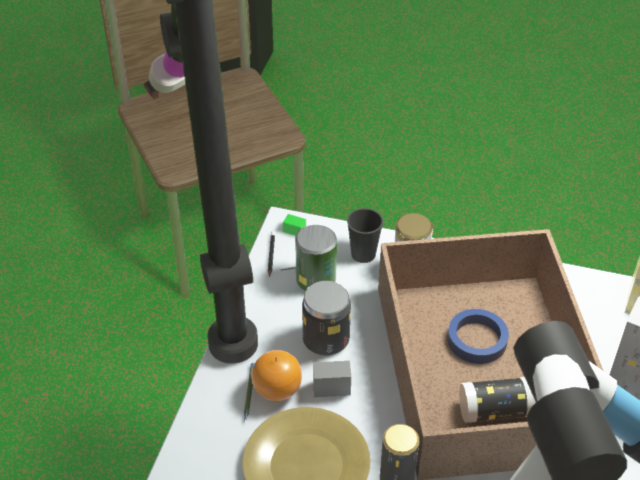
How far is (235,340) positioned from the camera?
5.664 ft

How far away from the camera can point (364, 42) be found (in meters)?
4.014

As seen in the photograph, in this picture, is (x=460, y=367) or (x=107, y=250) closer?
(x=460, y=367)

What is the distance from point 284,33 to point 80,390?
1813 mm

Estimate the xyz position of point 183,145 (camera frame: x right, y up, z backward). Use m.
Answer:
(-0.381, 0.264, -2.862)

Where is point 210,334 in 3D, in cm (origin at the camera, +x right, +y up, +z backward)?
(-18.7, -16.1, -174.6)

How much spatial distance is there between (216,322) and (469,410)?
0.443m

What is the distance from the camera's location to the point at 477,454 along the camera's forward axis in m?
1.553

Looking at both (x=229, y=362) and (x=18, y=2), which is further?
(x=18, y=2)

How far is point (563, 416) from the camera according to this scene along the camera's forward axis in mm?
1094

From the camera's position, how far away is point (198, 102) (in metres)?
1.416

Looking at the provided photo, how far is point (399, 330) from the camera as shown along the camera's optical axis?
5.408 ft

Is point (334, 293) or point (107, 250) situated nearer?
point (334, 293)

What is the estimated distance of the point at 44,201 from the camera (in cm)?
337.2

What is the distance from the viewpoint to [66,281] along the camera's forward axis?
10.243 ft

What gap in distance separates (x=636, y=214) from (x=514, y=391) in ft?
6.170

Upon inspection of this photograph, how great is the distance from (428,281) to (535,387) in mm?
633

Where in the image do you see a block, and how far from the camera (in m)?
(332, 378), 1.663 m

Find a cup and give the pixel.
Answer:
(364, 233)
